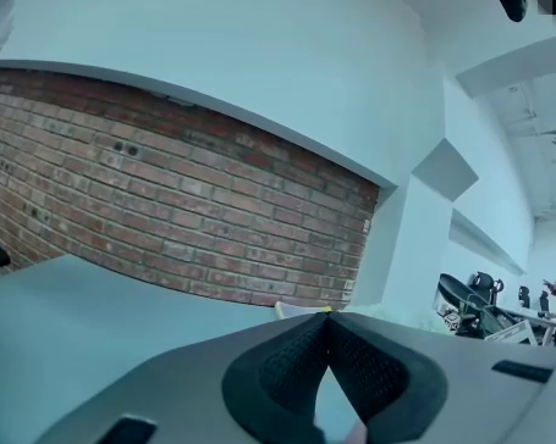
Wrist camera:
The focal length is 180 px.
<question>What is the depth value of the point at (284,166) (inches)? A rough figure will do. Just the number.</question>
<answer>29</answer>
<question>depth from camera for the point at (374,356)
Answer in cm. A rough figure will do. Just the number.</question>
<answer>6</answer>
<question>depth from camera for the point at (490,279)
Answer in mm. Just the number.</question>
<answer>1030</answer>
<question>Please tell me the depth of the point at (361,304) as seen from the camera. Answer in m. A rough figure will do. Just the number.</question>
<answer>0.75</answer>
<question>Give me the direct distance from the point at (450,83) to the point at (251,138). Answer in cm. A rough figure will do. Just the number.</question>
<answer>101</answer>
